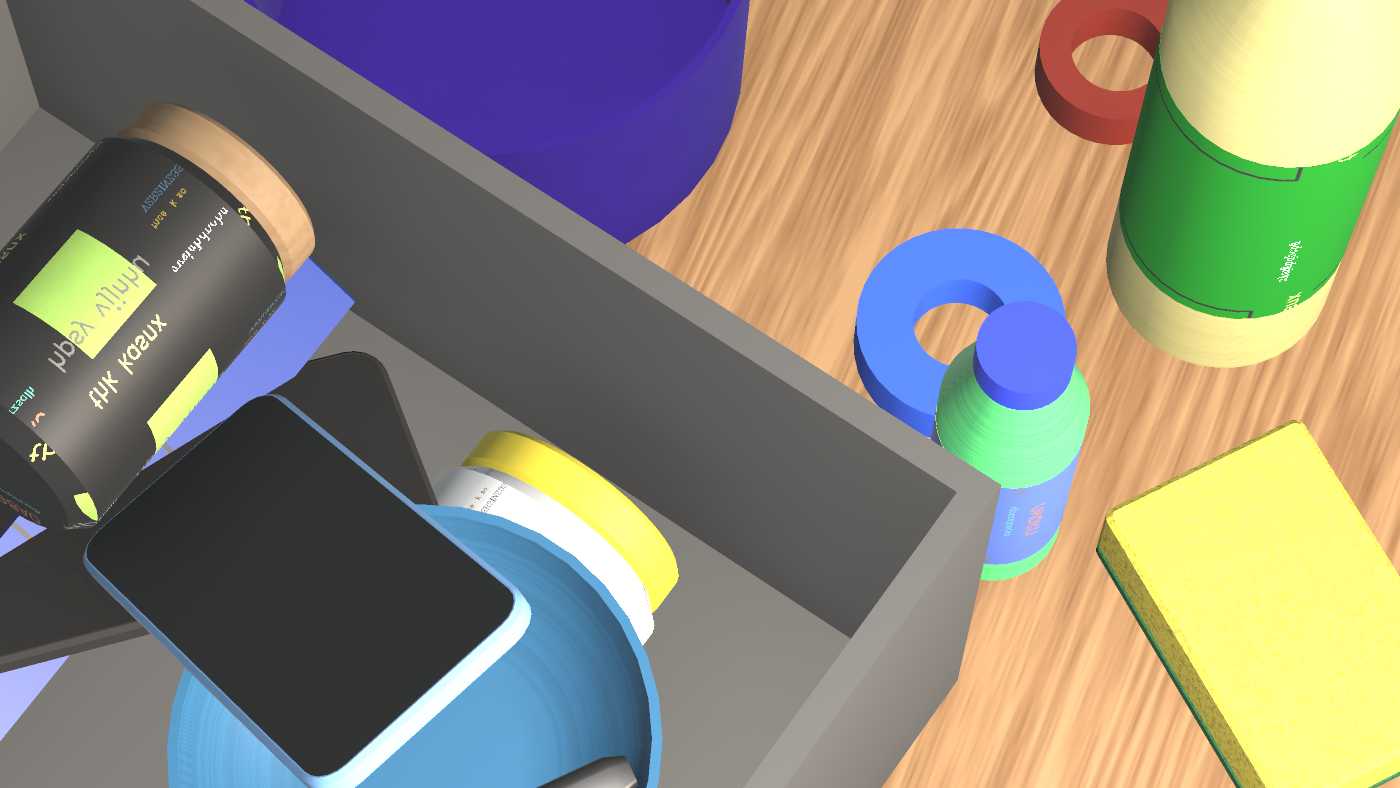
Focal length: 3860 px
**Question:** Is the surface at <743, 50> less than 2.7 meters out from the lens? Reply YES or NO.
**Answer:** YES

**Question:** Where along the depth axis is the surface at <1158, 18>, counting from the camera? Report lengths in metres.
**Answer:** Somewhere near 1.32 meters.

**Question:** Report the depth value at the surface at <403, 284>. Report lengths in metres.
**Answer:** It's roughly 1.24 meters from the lens.

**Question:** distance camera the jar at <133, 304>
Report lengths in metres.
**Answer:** I'd say 1.11 meters.

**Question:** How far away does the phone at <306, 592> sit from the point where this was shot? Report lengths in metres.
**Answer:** Maybe 1.09 meters.

